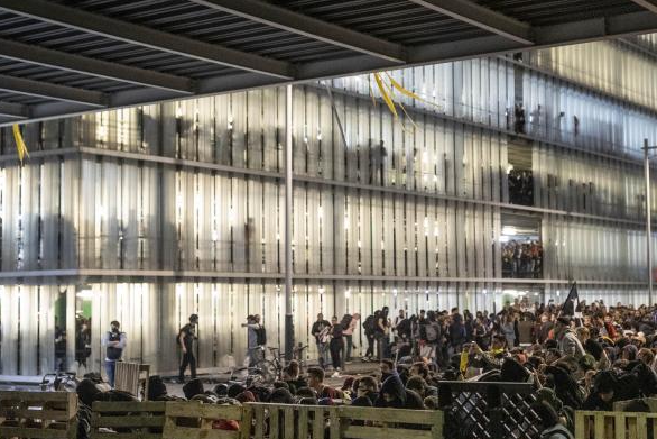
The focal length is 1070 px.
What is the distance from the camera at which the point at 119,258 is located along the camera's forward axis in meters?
31.8

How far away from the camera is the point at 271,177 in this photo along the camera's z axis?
37472 mm

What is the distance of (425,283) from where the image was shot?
45.6 metres

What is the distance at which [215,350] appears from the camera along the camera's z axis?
34.6 meters

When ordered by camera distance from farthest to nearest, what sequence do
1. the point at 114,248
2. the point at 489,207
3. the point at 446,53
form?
the point at 489,207 > the point at 114,248 > the point at 446,53

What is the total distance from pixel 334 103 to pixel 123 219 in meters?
11.4

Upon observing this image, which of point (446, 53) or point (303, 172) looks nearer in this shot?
point (446, 53)

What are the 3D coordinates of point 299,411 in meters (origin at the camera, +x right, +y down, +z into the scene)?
(-0.29, 1.97, 10.98)

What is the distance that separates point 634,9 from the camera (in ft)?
44.1

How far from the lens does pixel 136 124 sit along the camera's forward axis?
3259cm

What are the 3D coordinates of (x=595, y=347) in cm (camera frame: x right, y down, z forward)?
(474, 226, 1892)

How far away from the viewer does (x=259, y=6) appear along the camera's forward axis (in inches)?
515

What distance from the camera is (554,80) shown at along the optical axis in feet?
182

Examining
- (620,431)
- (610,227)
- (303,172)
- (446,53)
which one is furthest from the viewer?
(610,227)

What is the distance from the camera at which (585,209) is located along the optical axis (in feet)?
192

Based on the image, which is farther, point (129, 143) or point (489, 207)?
point (489, 207)

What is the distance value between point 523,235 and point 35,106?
3728cm

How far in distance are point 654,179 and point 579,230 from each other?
10.7m

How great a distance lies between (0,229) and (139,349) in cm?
555

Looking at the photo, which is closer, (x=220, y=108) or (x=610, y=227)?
(x=220, y=108)

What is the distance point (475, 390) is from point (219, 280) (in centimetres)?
2536

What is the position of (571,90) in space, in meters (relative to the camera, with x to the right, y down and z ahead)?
(12.93, -6.86, 57.27)

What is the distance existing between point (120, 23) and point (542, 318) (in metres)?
21.9
